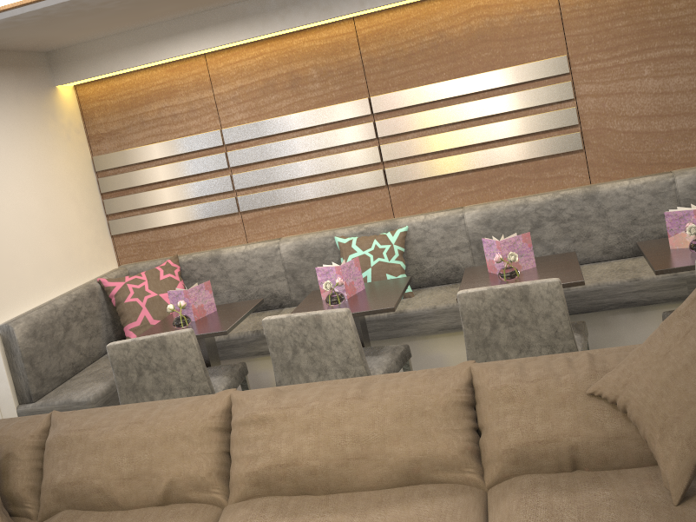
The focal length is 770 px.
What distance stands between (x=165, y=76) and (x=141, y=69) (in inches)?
6.3

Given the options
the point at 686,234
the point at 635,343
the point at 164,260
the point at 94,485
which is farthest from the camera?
the point at 164,260

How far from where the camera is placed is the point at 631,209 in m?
3.89

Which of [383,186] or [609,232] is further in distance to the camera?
[383,186]

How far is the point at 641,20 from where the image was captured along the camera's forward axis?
150 inches

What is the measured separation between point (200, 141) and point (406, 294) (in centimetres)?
152

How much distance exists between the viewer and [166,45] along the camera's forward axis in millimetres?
4201

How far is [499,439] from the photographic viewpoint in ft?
7.22

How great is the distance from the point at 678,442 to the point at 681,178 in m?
2.24

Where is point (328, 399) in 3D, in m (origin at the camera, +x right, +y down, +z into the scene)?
(-0.06, 0.42, 2.38)

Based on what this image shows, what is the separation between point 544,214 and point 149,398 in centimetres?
215

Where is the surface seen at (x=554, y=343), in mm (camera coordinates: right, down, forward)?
(746, 294, 2814)

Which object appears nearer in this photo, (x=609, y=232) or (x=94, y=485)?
(x=94, y=485)

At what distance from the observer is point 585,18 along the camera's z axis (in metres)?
3.88

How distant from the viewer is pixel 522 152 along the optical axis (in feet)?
13.4

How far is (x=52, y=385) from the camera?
3780mm

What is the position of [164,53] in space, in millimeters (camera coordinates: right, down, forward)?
(-1032, -1163, 4214)

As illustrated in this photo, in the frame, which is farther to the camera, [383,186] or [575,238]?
[383,186]

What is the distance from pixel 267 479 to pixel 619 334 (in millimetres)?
2115

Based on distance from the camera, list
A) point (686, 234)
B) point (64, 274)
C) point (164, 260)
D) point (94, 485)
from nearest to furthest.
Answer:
point (94, 485) → point (686, 234) → point (64, 274) → point (164, 260)

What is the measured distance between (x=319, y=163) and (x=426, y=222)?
2.34ft

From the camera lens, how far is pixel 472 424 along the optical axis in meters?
2.28

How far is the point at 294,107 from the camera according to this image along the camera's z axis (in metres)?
4.32
